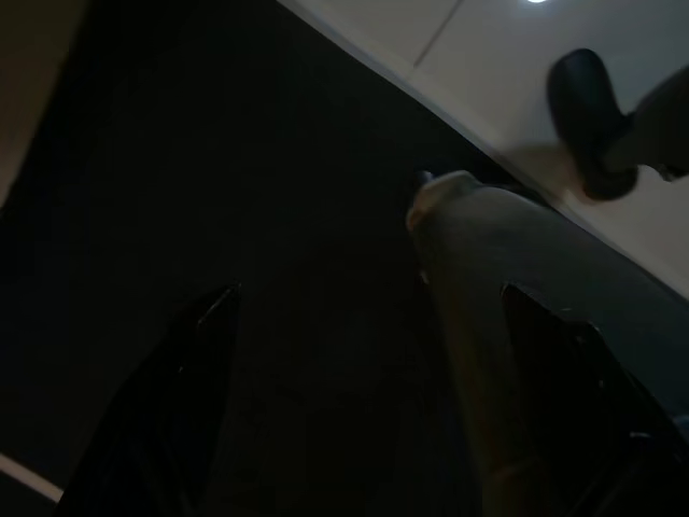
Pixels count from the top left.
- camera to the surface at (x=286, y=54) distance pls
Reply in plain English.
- Seen from the camera, the surface at (x=286, y=54) lies at a depth of 525 mm.
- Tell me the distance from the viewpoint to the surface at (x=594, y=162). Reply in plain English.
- In camera coordinates, the surface at (x=594, y=162) has a depth of 533 mm.
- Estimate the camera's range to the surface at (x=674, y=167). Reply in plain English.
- The surface at (x=674, y=167) appears at a camera distance of 407 mm.
